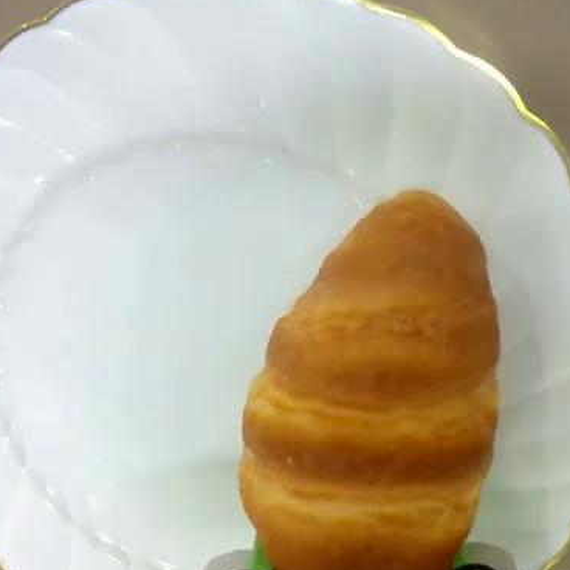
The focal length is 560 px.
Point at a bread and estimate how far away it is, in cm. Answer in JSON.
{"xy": [370, 434], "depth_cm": 10.1}
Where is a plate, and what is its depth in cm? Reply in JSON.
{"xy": [70, 291], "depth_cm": 13.4}
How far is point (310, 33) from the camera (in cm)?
10.0
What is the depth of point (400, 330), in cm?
10.4
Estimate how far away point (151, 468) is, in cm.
15.4
